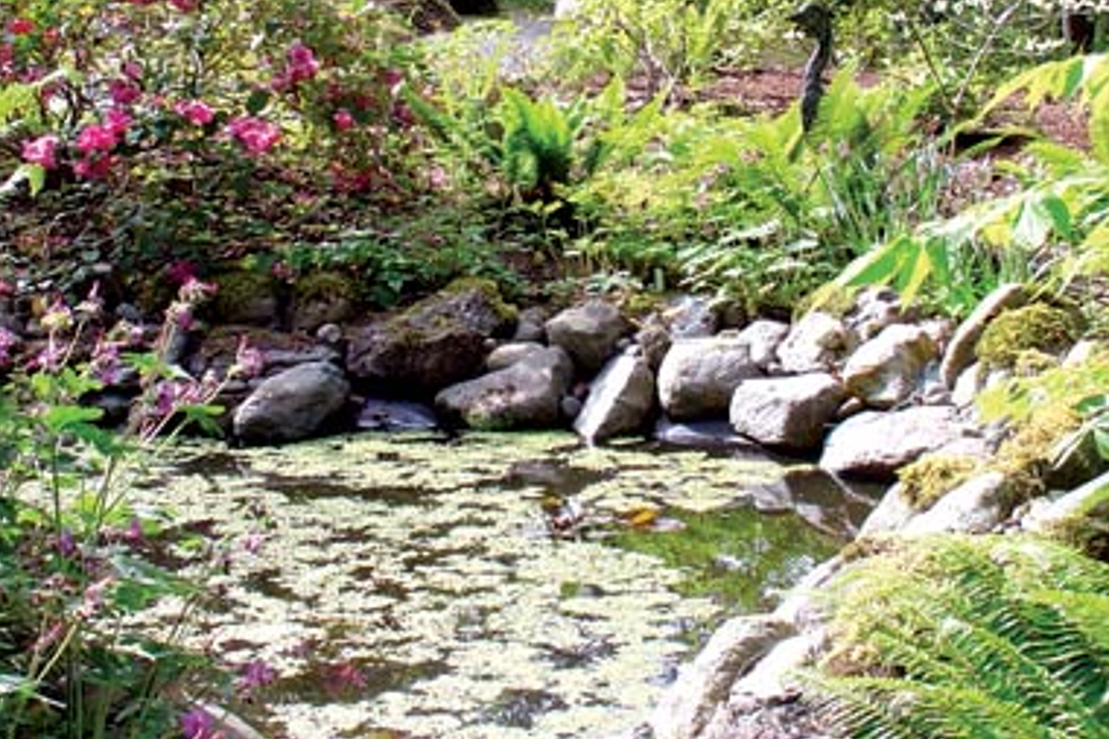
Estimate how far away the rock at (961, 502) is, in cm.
333.6
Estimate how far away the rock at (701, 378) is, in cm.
532.4
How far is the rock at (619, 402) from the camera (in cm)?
529.7
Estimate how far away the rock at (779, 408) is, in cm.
500.8
